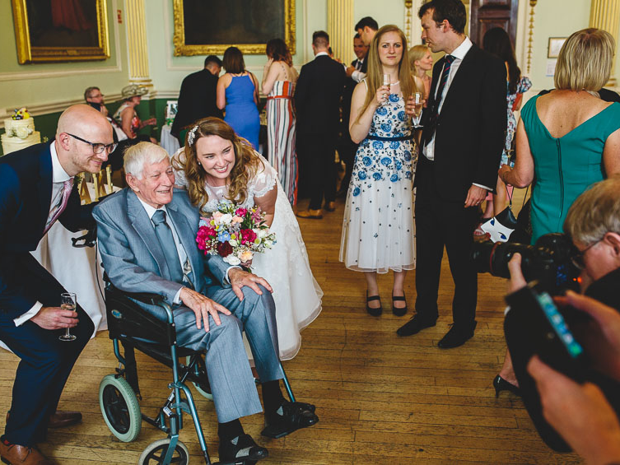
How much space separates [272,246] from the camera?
3.03m

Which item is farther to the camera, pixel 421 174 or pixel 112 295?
pixel 421 174

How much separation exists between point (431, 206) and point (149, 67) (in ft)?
20.6

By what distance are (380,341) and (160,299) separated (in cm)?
164

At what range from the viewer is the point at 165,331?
7.27 ft

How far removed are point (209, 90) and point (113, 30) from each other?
1868 millimetres

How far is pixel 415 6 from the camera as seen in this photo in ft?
26.3

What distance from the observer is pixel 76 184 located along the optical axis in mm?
3068

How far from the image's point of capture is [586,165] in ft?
8.02

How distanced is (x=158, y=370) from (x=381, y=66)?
6.93 ft

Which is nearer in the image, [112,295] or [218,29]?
[112,295]

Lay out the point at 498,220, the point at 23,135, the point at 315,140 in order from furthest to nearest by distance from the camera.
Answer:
the point at 315,140 → the point at 23,135 → the point at 498,220

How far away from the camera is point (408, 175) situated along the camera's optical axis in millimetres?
3683

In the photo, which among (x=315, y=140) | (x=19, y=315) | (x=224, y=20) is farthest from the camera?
(x=224, y=20)

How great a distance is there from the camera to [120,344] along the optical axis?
3484 millimetres

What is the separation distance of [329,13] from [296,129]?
99.1 inches

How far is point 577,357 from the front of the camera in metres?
1.17

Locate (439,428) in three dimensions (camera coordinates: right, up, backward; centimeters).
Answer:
(57, -86, -264)

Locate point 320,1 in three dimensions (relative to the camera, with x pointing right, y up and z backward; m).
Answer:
(0.14, 3.11, -8.09)

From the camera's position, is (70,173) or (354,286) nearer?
(70,173)

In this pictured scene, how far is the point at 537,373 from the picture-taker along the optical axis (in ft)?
4.11

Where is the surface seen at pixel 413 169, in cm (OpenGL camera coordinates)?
(65, 40, -380)

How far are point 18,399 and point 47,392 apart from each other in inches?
4.2
